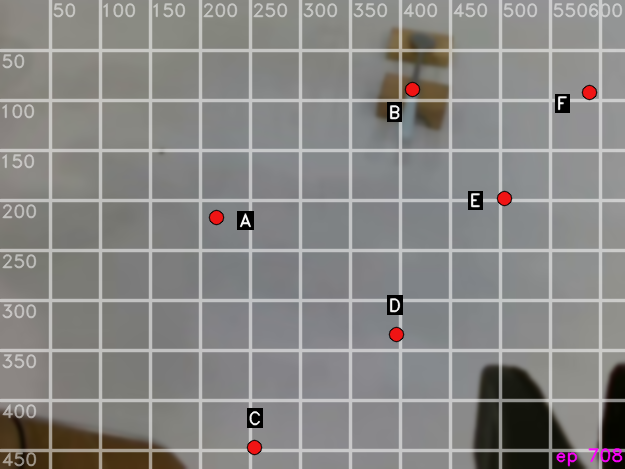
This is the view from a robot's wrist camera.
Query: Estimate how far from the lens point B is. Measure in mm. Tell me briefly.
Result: I'd estimate 548 mm.
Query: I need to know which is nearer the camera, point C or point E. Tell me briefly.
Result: Going with point C.
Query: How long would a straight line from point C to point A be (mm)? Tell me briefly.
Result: Around 189 mm, point to point.
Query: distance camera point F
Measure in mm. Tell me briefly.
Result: I'd say 595 mm.
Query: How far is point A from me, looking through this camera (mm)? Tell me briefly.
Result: Point A sits about 529 mm away.
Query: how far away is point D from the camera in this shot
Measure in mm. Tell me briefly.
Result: That's 478 mm.
